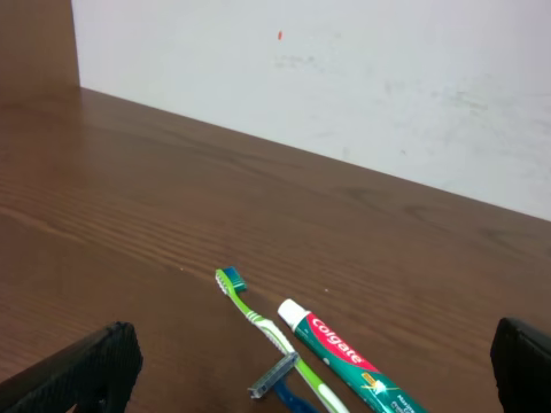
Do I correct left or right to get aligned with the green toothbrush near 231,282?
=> Left.
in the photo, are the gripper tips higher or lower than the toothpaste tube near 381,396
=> Higher.
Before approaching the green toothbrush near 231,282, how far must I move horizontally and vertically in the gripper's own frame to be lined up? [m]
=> 0.07 meters to the left, 0.13 meters down.
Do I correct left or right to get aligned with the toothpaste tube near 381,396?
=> Right.
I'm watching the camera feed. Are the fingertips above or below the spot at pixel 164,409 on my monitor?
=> Above.
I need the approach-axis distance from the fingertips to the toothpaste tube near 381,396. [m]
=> 0.10 meters.
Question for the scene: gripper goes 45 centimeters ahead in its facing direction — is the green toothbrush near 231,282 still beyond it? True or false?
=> False.
